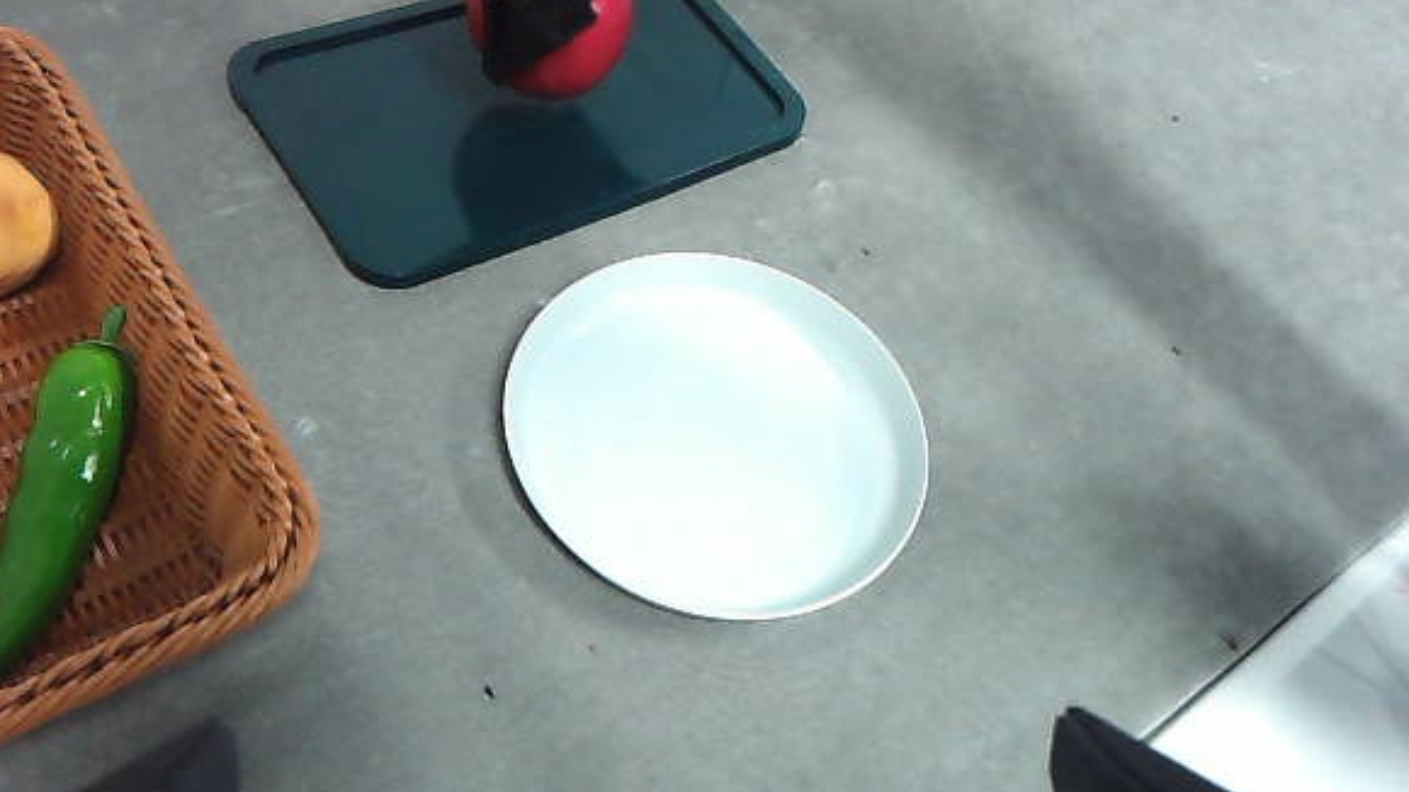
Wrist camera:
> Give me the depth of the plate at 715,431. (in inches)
Around 19 inches
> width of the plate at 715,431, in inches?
Around 7 inches
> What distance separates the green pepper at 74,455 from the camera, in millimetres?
Around 387 millimetres
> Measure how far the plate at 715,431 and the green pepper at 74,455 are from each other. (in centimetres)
Around 25 centimetres
